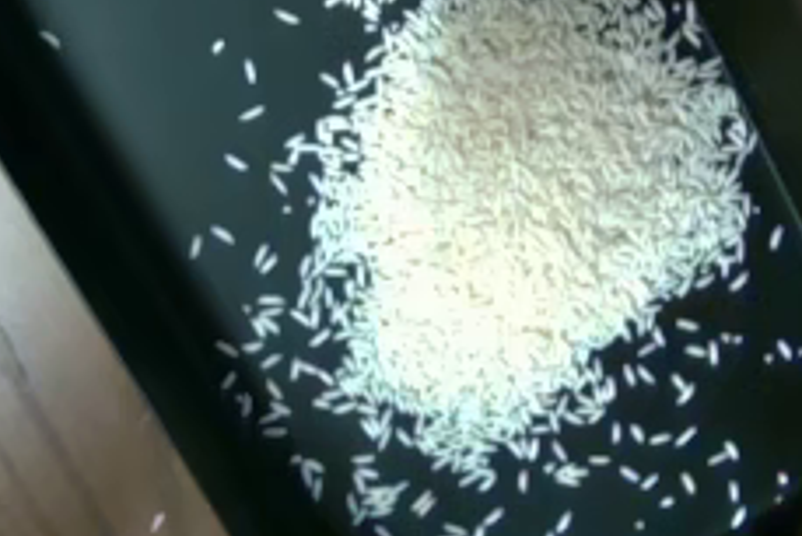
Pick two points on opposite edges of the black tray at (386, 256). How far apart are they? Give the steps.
Physical span ≈ 19.7 cm
Edges: (143, 390), (801, 30)
Span in pixels = √((801 - 143)² + (390 - 30)²) = 750 px
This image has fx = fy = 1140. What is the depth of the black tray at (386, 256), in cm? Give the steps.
Depth = focal length · physical span / span in pixels = 1140 · 19.7 / 750 = 29.9 cm
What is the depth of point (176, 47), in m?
0.302
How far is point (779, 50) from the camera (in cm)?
30.4
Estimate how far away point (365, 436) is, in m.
0.318
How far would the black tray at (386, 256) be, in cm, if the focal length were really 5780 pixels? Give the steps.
Depth = focal length · physical span / span in pixels = 5780 · 19.7 / 750 = 151.8 cm
